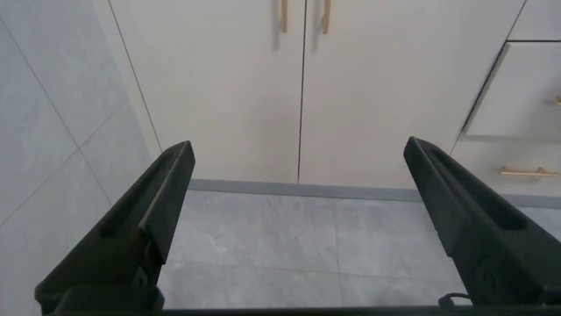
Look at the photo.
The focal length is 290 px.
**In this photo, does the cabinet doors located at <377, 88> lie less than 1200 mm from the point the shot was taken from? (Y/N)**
Y

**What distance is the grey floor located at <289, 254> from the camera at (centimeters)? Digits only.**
84.2

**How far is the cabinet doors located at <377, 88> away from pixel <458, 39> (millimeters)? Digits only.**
180

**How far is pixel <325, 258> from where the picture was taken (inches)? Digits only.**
32.8

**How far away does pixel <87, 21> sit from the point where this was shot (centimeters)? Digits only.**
56.9

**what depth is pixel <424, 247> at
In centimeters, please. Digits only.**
84.5

